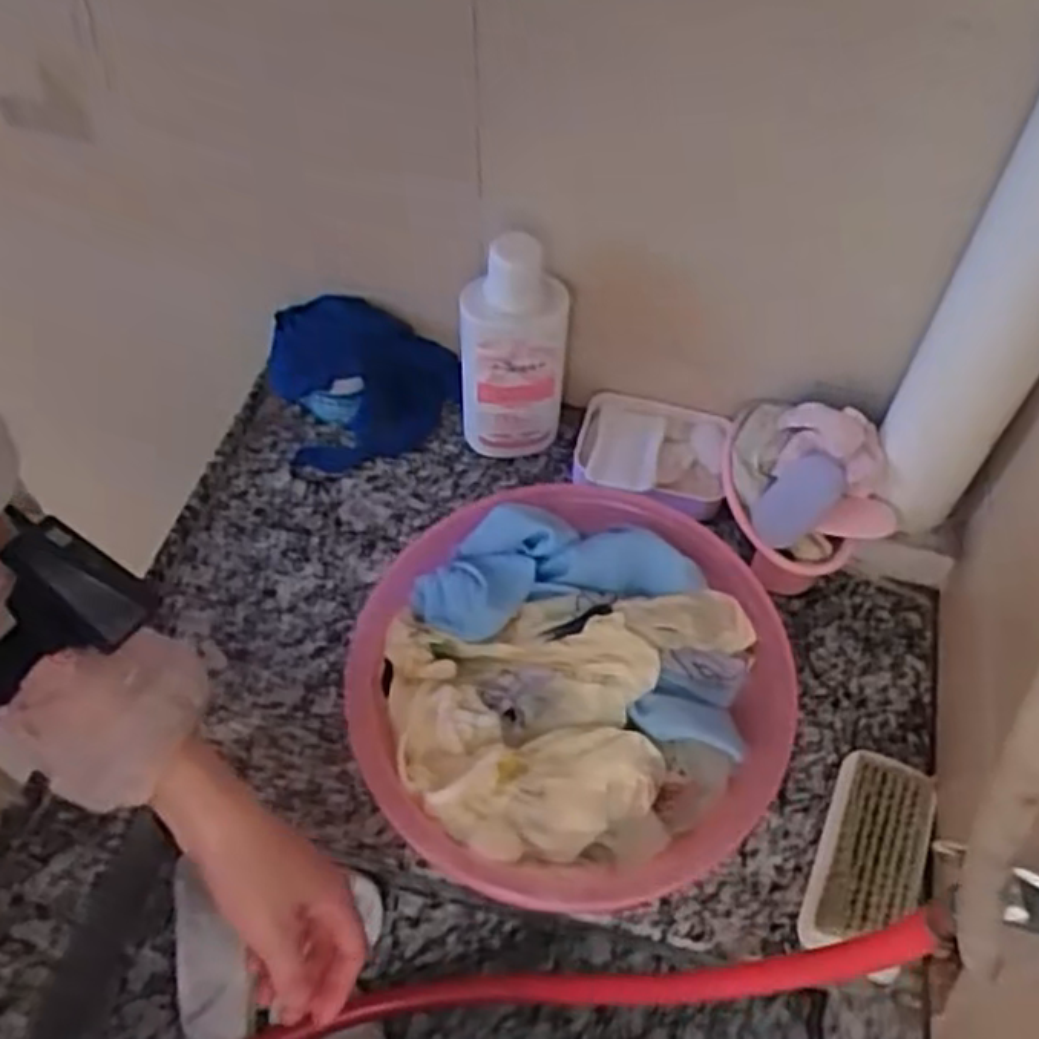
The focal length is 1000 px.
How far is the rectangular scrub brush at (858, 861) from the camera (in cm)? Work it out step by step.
Edge pixels: (871, 751), (815, 948)
Physical size across the line of sight ≈ 13.5 cm
Apparent size = √((871 − 815)² + (948 − 751)²) = 205 px
Depth = focal length × physical size / apparent size = 1000 × 13.5 / 205 = 65.9 cm
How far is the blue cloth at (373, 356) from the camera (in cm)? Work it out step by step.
Edge pixels: (267, 383), (460, 383)
Physical size across the line of sight ≈ 16.1 cm
Apparent size = 460 − 267 = 193 px
Depth = focal length × physical size / apparent size = 1000 × 16.1 / 193 = 83.4 cm
